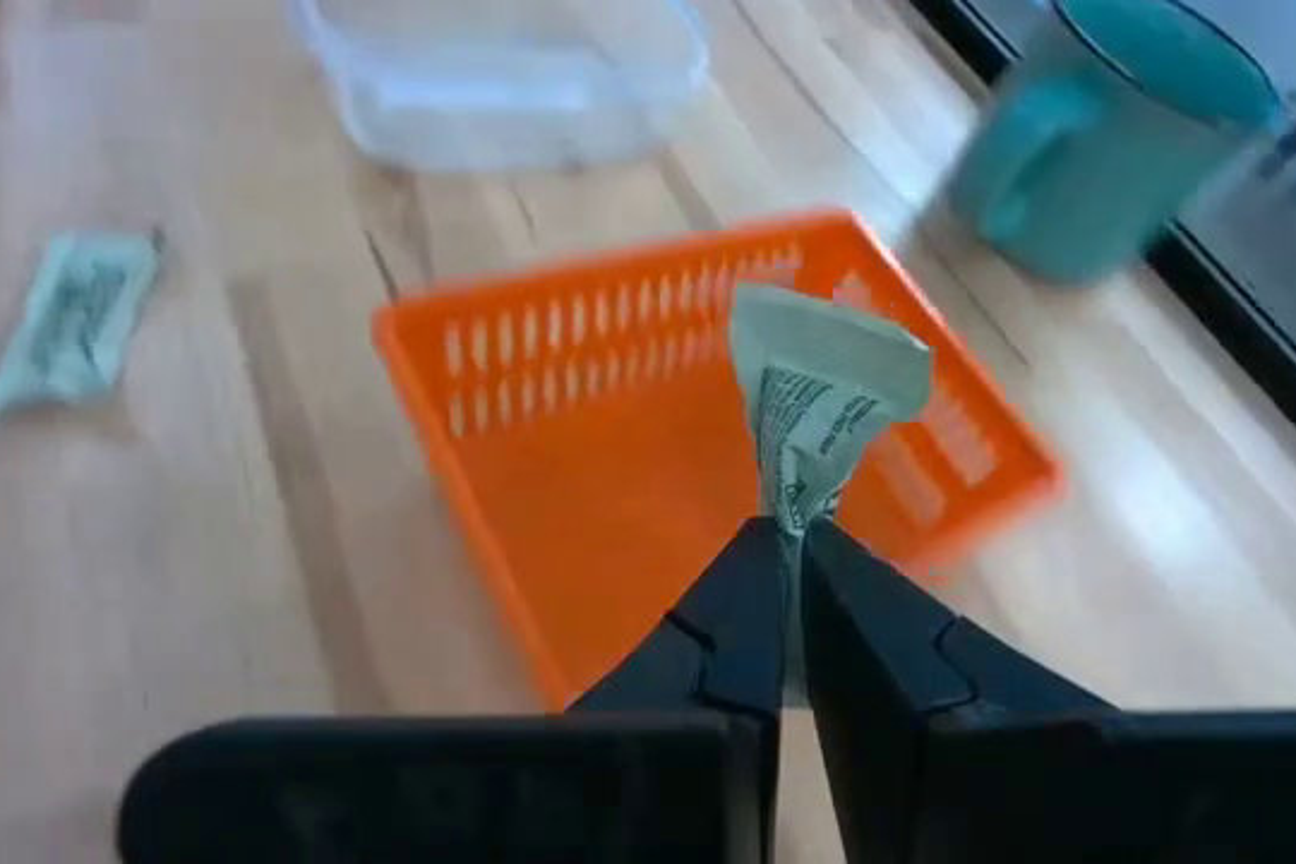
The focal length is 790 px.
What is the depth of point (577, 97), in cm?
29.4
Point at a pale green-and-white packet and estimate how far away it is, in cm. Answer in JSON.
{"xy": [836, 370], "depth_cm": 11.3}
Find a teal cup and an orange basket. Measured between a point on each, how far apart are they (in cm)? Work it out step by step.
Teal cup: pixel (1134, 99), depth ≈ 29.0 cm
Orange basket: pixel (558, 363), depth ≈ 22.3 cm
Gap across the image ≈ 22.5 cm
Depth gap = 29.0 − 22.3 = 6.7 cm
Total distance = √(gap across the image² + depth gap²) = √(22.5² + 6.7²) = 23.5 cm
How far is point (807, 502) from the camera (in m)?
0.108
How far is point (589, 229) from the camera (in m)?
0.295
